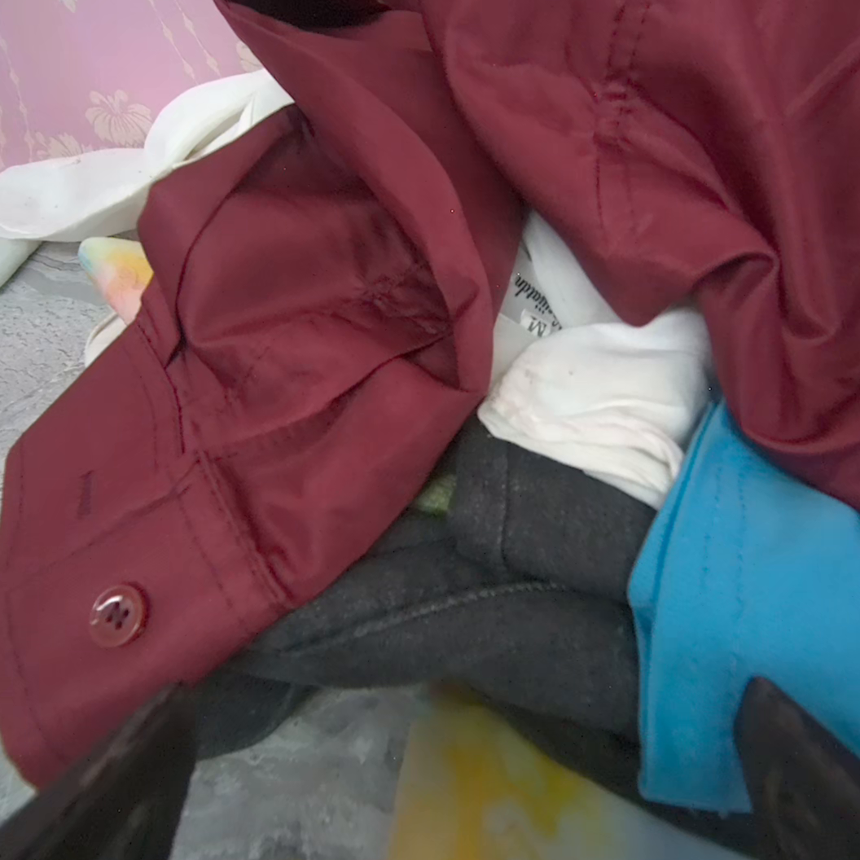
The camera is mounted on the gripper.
Along the approach vector, what's the offset from the TCP to the dark grey garment at (479, 614)?

2.4 centimetres

